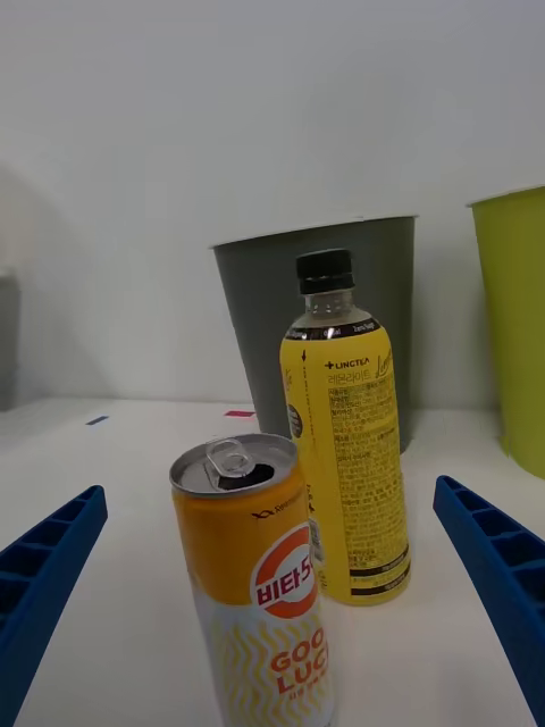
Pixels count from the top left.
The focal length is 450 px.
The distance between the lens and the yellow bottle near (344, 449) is 237 mm.
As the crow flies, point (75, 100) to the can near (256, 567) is 760 mm.
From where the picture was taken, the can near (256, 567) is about 158 mm away.
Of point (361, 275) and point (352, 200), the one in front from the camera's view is point (361, 275).
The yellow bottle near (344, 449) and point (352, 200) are 377 mm apart.
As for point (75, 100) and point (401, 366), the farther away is point (75, 100).
